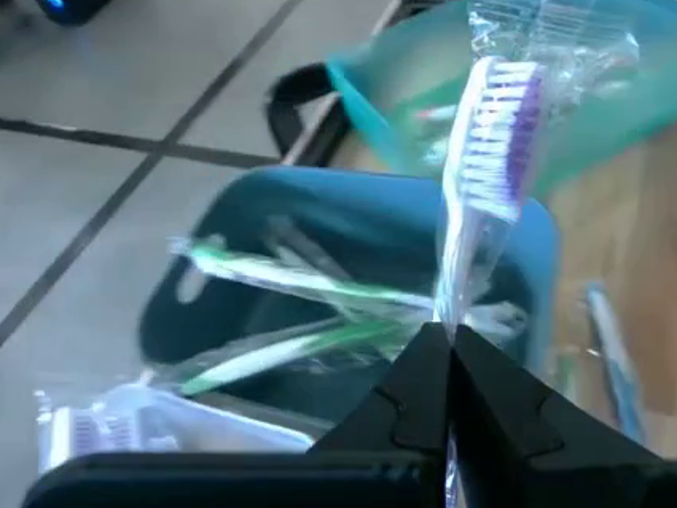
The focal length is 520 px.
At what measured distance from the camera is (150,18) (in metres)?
2.99

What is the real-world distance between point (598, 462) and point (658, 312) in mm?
289

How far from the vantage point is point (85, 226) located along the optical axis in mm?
1923

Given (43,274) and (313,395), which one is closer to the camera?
(313,395)

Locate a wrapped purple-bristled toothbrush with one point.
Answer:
(486, 128)

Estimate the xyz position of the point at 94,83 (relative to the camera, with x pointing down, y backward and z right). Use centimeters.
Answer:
(-82.0, -263.9, -116.0)

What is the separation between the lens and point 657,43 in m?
0.38

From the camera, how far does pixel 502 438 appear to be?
64mm

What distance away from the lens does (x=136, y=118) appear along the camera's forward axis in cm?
233.3

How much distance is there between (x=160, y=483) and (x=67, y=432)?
0.25 m

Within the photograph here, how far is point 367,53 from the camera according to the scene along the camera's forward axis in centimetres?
44.2

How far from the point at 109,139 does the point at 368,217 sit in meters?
2.22

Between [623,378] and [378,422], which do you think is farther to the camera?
[623,378]

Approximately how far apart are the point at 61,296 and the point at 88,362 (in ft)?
1.01

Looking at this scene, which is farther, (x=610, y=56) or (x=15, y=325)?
(x=15, y=325)

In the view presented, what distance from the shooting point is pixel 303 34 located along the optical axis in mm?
2494

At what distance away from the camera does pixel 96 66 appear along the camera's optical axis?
9.024 ft

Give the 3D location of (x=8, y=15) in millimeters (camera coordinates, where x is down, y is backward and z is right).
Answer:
(-1451, -3398, -1985)
